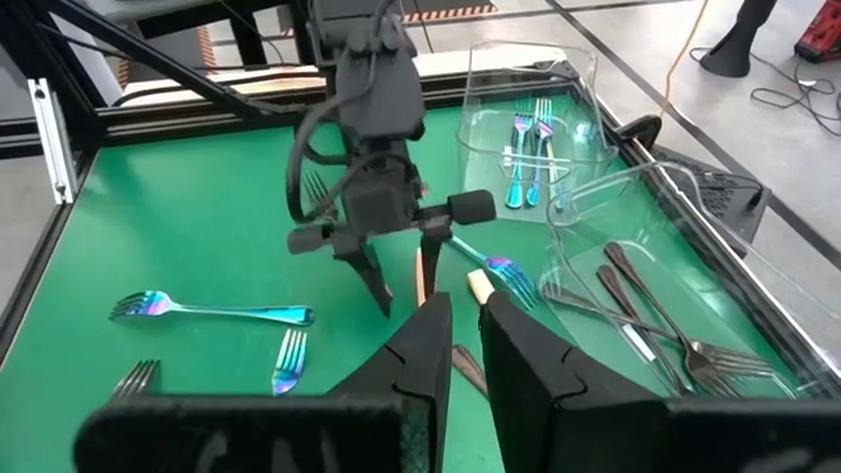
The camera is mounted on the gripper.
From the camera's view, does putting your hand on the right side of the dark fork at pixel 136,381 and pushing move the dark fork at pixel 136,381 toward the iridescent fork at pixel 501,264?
no
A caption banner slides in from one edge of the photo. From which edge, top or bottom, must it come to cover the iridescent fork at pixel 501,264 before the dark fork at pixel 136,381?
top
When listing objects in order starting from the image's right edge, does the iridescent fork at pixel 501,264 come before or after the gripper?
before
